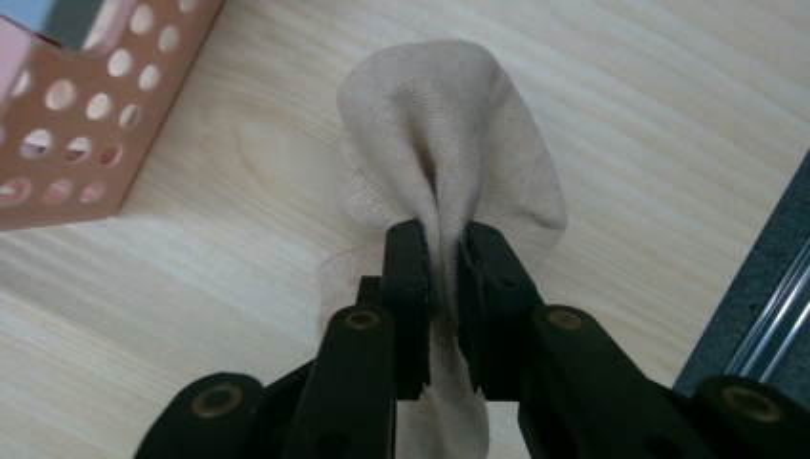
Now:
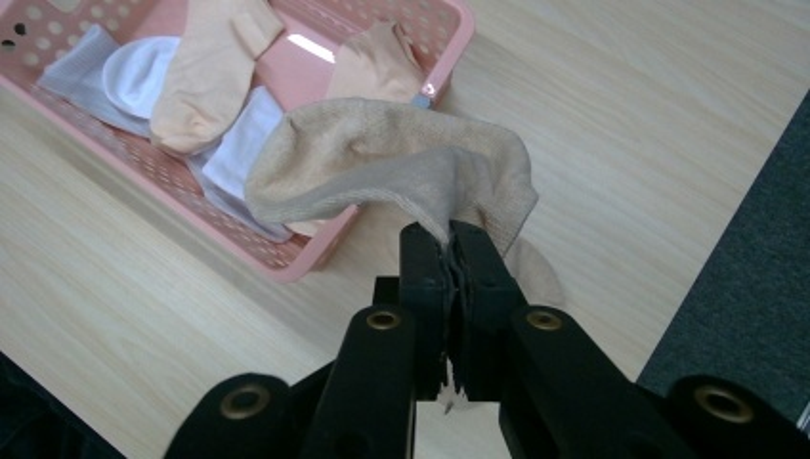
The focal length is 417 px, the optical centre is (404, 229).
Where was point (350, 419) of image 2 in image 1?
on the gripper
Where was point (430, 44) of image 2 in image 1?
out of view
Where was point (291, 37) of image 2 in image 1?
out of view
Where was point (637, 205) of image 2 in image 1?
[704, 27]
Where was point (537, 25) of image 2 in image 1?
out of view
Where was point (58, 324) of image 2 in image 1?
out of view
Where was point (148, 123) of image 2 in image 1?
out of view
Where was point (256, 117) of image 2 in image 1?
out of view
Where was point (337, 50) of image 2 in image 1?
out of view
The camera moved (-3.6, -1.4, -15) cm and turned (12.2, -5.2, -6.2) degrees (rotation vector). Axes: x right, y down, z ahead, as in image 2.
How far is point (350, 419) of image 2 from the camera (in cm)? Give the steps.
Match in image 1: it moves with the camera, so can't triangulate
Estimated depth ≈ 5.1 cm
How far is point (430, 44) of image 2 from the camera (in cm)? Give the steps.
Match in image 1: out of view, so can't triangulate
Estimated depth ≈ 31.6 cm
